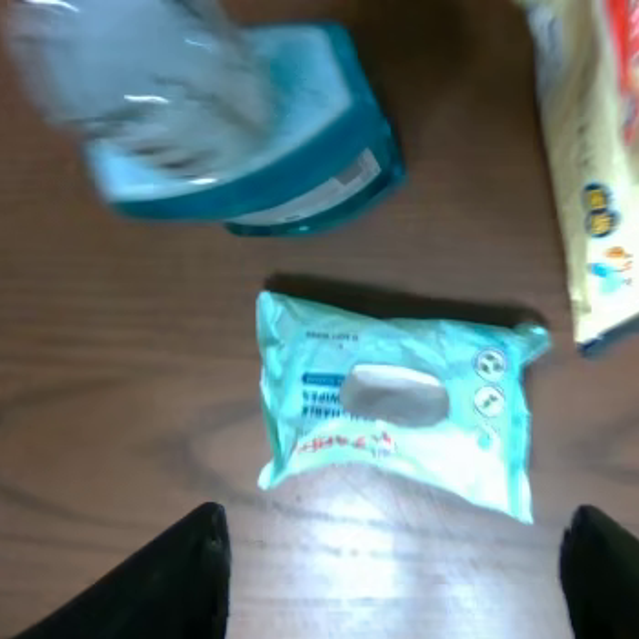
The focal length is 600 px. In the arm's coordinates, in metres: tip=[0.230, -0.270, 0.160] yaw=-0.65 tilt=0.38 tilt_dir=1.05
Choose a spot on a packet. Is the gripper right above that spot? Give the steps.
Packet: at (393, 395)
Where the gripper would land: (405, 385)
Error right in the image ≈ -0.005 m
Error up in the image ≈ -0.004 m
Image right, in the arm's axes = (cos(yaw), sin(yaw)) = (cos(-0.65), sin(-0.65)) = (0.796, -0.605)
Image up, in the arm's axes = (-sin(yaw), cos(yaw)) = (0.605, 0.796)
Move = error right × image right + error up × image up = -0.005 × (0.796, -0.605) + (-0.004) × (0.605, 0.796) = (-0.006, 0.000) m
New position = tip + move = (0.230, -0.270) + (-0.006, 0.000) = (0.224, -0.270) m
Length of the move = √((-0.006)² + 0.000²) = 0.006 m
Lined up (within 0.02 m)? 0.006 < 0.02, so yes
